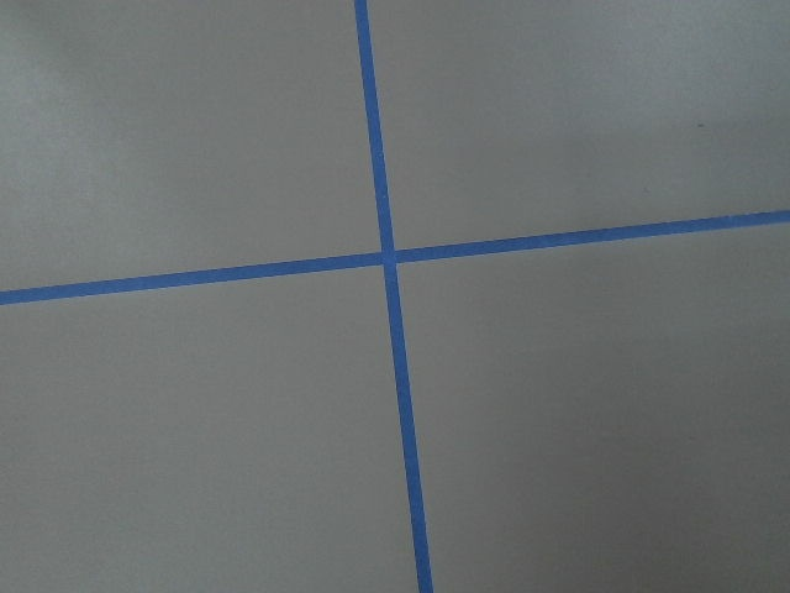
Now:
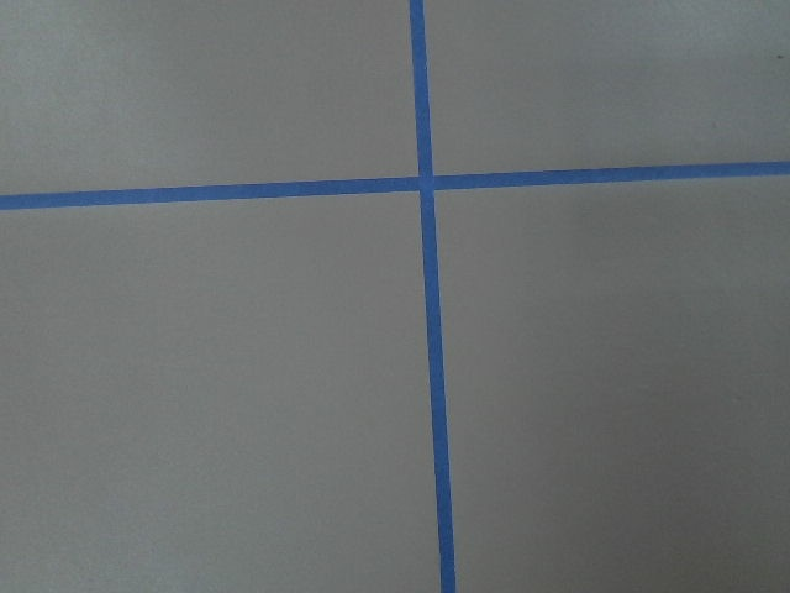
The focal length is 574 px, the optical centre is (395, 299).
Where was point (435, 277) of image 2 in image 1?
[401, 342]
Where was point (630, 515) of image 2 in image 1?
[599, 557]
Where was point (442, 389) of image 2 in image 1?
[414, 447]
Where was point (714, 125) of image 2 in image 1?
[645, 190]
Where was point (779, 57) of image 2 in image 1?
[700, 125]
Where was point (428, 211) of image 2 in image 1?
[392, 283]
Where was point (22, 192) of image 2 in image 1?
[22, 287]
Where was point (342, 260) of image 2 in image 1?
[315, 331]
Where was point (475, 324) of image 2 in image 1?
[441, 383]
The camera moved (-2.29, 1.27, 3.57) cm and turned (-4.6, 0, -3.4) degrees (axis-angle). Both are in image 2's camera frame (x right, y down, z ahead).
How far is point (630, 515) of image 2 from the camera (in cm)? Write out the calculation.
Match in image 1: (599, 557)
Lens distortion: small
Without the rotation = (599, 557) rotated by (4.6, 0, 3.4) degrees = (579, 515)
Shift in x = 579 - 630 = -51 px
Pixels from centre = 579 - 395 = 184 px
Depth = (focal length * move right - pixels from centre * move ahead) / shift = (574 * (-2.29) - 184 * 3.57) / (-51) = (-1314.46 - 656.88) / (-51) = -1971.34 / (-51) = 38.7 cm
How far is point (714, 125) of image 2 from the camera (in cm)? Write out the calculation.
Match in image 1: (645, 190)
Lens distortion: small
Without the rotation = (645, 190) rotated by (4.6, 0, 3.4) degrees = (657, 157)
Shift in x = 657 - 714 = -57 px
Pixels from centre = 657 - 395 = 262 px
Depth = (focal length * move right - pixels from centre * move ahead) / shift = (574 * (-2.29) - 262 * 3.57) / (-57) = (-1314.46 - 935.34) / (-57) = -2249.8 / (-57) = 39.5 cm
